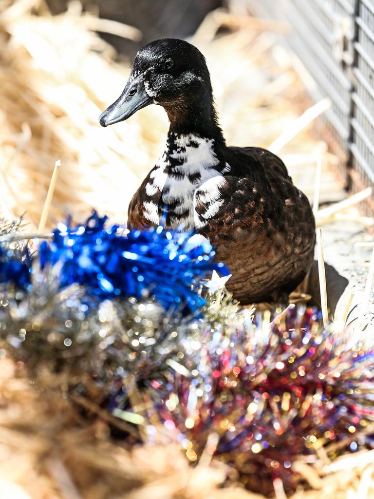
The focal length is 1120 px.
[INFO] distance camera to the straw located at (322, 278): 123.2 cm.
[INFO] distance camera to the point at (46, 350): 104.6 cm.
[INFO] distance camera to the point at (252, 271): 127.8 cm.
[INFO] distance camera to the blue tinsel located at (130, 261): 107.5 cm.
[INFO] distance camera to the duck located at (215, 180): 124.5 cm.
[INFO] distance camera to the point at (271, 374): 109.3 cm.
